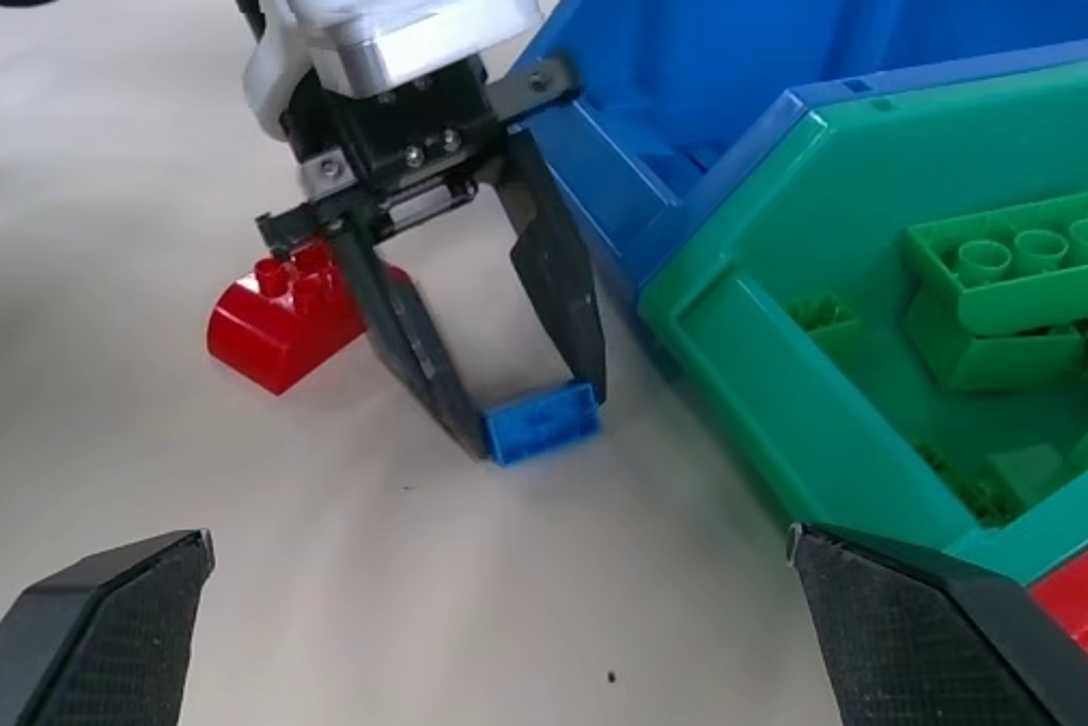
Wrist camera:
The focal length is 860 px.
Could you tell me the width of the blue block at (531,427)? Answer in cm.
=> 1.6 cm
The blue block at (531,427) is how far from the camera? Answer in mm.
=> 228 mm
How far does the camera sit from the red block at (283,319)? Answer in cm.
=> 24.5 cm
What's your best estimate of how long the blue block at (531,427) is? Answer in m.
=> 0.031 m
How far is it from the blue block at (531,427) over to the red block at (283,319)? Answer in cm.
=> 7.8 cm
